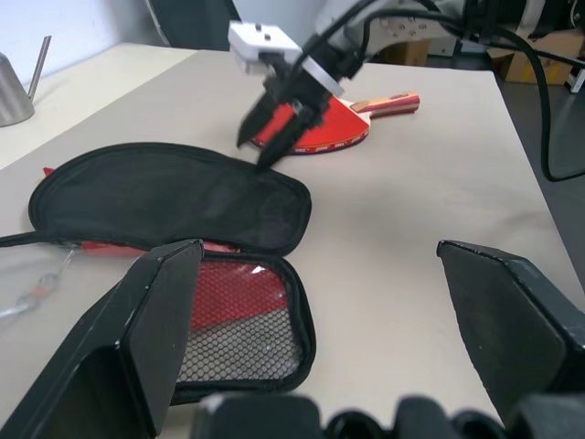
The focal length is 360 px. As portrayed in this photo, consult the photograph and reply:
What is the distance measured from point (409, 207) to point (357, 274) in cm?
10.8

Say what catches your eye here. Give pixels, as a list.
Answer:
- table tennis paddle [320,133]

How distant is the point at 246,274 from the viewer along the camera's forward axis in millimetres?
276

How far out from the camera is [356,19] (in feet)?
0.945

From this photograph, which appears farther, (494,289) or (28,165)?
(28,165)

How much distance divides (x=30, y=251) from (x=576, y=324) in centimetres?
35.9

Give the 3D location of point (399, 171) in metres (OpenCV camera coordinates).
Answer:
(0.119, -0.055, 0.400)

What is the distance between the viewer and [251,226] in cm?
31.8

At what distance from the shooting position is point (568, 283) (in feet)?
0.909

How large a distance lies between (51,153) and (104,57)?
41.2 cm

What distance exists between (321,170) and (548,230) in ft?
0.738

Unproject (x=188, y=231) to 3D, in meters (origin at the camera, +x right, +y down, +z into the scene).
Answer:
(-0.088, 0.009, 0.308)

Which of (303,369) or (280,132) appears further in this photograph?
(280,132)

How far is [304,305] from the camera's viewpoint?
0.842ft

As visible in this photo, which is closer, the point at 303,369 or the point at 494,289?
the point at 494,289

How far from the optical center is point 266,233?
31.2 cm

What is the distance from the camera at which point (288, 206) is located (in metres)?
0.342

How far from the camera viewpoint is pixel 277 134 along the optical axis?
0.346 meters
